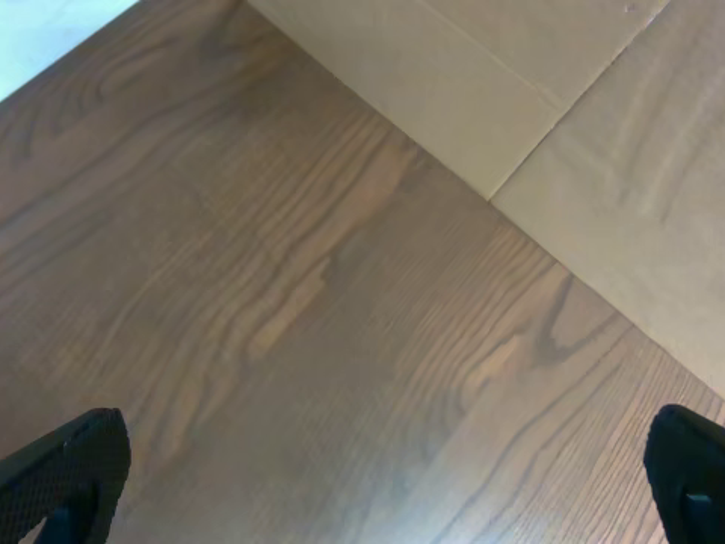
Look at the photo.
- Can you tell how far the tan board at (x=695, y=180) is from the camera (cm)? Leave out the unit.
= 30.5
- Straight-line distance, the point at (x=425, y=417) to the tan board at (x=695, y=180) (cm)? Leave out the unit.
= 29.2
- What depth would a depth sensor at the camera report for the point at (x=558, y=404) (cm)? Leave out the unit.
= 46.8
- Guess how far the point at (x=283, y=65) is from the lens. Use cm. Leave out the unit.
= 53.0
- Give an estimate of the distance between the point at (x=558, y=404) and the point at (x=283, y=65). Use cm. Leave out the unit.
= 45.0
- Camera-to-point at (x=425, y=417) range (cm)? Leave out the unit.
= 45.4
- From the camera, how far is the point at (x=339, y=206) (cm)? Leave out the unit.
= 49.7
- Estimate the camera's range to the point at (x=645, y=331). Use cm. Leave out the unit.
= 48.7
